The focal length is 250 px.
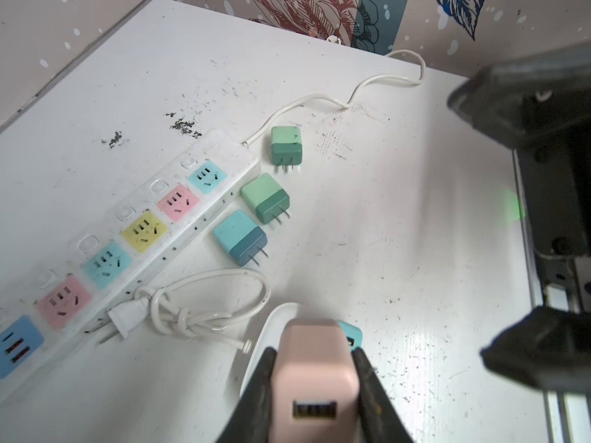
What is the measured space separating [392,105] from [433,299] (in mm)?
296

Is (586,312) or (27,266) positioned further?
(27,266)

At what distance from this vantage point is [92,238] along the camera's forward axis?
268mm

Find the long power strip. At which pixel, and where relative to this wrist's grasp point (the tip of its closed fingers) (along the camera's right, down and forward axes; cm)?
[113, 246], offset (-18.7, -2.6, 17.0)

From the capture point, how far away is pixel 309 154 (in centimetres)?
35.6

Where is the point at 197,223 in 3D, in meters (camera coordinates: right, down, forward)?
(-0.108, 0.002, 0.285)

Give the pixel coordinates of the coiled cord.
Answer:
(205, 303)

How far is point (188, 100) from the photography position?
0.396 m

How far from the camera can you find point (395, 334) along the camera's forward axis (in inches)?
10.18

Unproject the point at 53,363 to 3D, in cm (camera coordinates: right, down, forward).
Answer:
(-20.8, 11.5, 23.4)

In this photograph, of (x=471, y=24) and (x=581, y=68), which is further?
(x=471, y=24)

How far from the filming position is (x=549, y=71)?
0.058 m

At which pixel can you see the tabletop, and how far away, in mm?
(401,230), 309 mm

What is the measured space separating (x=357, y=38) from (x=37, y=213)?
0.587m

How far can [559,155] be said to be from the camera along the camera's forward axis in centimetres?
10.0

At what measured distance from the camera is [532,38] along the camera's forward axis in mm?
405

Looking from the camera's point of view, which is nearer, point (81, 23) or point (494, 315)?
point (494, 315)

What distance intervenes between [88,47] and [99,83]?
133 millimetres

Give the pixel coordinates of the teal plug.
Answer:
[351,333]

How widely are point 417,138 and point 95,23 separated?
60.0cm

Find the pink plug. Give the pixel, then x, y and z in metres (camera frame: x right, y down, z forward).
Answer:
(314, 387), at (0.006, 0.043, 0.069)

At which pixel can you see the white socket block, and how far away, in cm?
[271, 323], 23.6 cm

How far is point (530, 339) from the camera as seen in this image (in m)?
0.073
